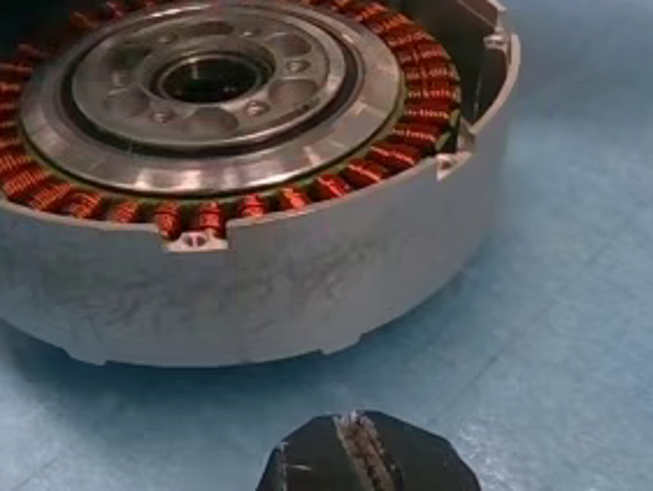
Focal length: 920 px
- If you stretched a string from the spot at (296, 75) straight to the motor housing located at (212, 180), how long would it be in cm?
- Approx. 2.9 centimetres.
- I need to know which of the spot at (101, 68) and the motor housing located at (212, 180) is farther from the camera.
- The spot at (101, 68).
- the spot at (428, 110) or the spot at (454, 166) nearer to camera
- The spot at (454, 166).
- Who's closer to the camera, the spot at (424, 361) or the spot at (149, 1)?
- The spot at (424, 361).
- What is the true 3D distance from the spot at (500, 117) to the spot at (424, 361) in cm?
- Approx. 3.9 centimetres.
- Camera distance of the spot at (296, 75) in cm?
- Approx. 15.5 centimetres.
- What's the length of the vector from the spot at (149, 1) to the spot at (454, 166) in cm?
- Approx. 7.8 centimetres.
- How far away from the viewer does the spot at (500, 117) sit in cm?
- Approx. 13.7 centimetres.
